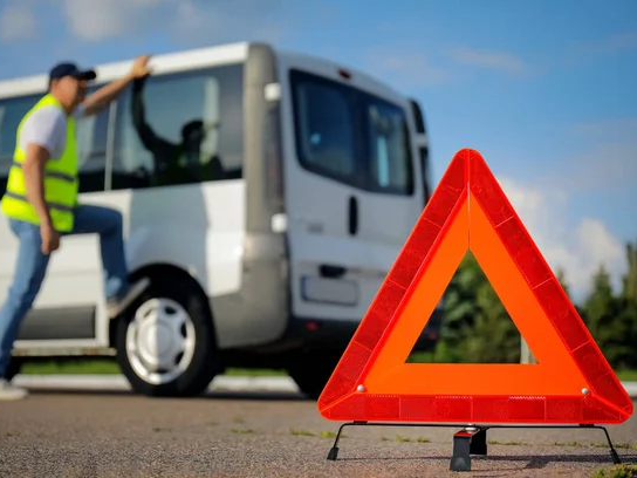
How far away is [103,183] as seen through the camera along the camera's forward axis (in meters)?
9.46

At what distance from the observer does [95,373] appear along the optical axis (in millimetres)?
20118

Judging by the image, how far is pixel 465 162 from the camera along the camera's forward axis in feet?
15.5

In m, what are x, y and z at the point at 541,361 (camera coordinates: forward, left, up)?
(4.54, -0.80, -0.44)

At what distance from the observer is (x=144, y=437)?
19.3 feet

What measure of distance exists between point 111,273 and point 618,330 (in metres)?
35.2

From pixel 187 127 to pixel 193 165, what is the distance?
284 mm

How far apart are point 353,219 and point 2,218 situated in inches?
111

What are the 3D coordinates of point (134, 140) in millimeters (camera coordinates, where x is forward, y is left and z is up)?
(9333, 1366, 733)

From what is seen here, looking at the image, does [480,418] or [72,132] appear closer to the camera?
[480,418]

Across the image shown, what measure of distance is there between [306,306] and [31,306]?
6.26ft

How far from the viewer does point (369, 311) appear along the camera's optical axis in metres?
4.61

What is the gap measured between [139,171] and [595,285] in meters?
38.7

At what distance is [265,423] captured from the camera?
7015 mm

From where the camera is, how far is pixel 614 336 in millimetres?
42112

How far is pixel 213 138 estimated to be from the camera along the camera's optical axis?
8944 mm

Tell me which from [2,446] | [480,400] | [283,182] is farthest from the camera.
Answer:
[283,182]

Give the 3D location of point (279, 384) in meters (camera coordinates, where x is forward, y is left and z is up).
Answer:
(13.51, 0.42, -1.56)

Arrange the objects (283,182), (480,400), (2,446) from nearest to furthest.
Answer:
(480,400), (2,446), (283,182)

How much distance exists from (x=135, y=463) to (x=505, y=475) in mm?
1389

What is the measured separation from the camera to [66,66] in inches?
354

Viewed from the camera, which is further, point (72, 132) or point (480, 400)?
point (72, 132)
